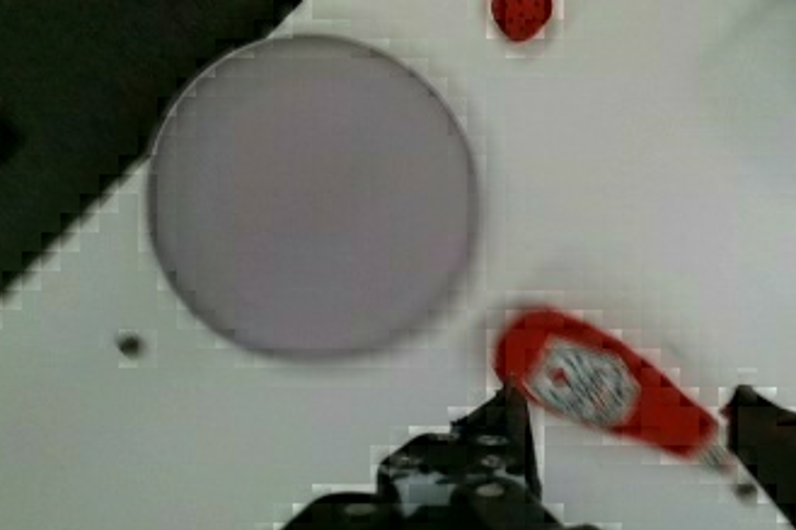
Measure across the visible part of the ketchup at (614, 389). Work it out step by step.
Physical size ≈ 6.3 cm
Edges: (597, 429), (632, 349)
Apparent size = √((632 - 597)² + (429 - 349)²) = 87 px
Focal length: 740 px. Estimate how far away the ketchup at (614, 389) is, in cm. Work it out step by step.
Distance from the camera = focal length · physical size / apparent size = 740 · 6.3 / 87 = 53.6 cm
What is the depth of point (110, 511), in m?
0.541
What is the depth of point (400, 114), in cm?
52.7
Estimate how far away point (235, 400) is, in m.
0.543
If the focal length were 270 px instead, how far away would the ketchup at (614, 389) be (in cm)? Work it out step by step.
Distance from the camera = focal length · physical size / apparent size = 270 · 6.3 / 87 = 19.6 cm
